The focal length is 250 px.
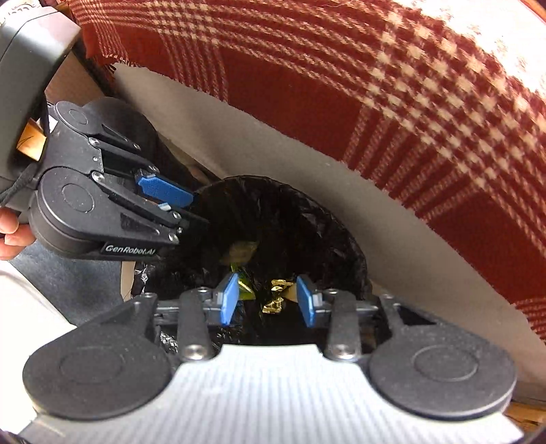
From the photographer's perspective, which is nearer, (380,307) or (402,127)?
(380,307)

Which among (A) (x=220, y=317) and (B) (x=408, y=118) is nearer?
(A) (x=220, y=317)

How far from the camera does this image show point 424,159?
0.132m

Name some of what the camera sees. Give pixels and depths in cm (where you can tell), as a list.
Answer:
- black bag (307, 219): 32.5 cm
- gold foil wrapper (278, 297)
- yellow-green wrapper (244, 285)

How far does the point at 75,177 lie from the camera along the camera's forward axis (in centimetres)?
10.1

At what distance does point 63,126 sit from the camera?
0.113 metres

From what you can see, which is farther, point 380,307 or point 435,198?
point 435,198

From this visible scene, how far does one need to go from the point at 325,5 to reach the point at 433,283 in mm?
410

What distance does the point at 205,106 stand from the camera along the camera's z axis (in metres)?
0.421

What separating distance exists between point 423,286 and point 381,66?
0.400m

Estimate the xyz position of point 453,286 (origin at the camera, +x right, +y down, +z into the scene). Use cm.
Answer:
(28.2, 10.6, 30.6)

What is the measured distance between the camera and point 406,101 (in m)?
0.110

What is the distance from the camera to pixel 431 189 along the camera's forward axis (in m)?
0.147

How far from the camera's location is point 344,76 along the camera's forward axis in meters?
0.126

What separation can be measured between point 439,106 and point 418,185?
69 mm

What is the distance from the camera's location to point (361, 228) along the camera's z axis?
388mm

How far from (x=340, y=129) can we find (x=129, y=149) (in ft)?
0.537

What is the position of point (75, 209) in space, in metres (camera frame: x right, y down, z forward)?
(-0.086, -0.003, 0.089)
